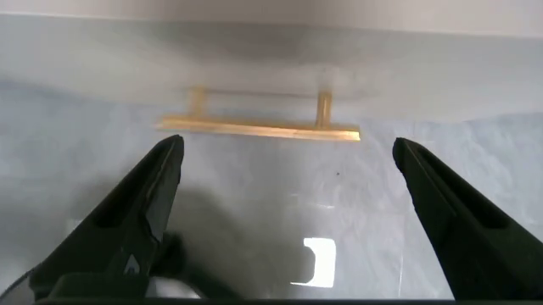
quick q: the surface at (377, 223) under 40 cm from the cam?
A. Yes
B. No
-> B. No
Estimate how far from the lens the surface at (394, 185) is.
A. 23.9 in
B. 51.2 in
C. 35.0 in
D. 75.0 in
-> A. 23.9 in
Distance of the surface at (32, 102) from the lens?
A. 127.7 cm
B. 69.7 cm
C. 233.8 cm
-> B. 69.7 cm
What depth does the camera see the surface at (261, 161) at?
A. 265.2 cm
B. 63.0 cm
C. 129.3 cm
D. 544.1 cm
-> B. 63.0 cm
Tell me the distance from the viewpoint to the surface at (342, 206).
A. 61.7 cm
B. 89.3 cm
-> A. 61.7 cm
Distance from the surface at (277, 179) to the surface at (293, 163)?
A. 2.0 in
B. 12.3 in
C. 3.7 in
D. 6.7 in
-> A. 2.0 in
